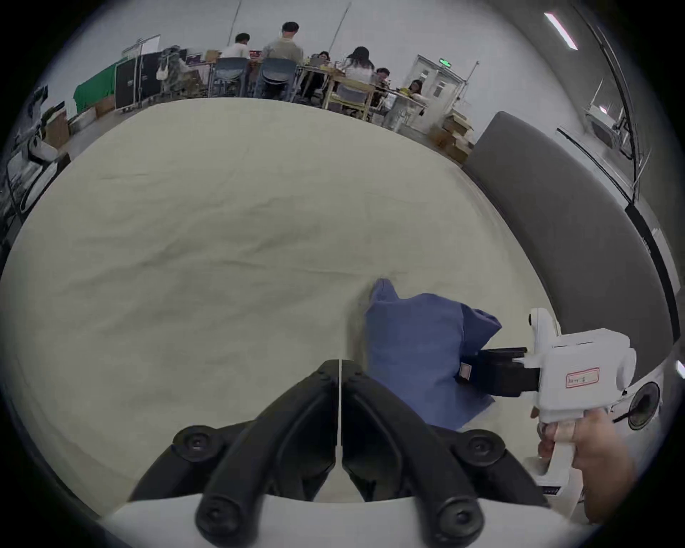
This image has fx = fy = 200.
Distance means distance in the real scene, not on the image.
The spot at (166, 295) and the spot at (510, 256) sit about 87.6cm from each other.
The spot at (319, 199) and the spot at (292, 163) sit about 14.2cm from each other.
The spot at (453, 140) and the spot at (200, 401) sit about 585.1cm from each other.
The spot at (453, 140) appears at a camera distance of 384.2cm.
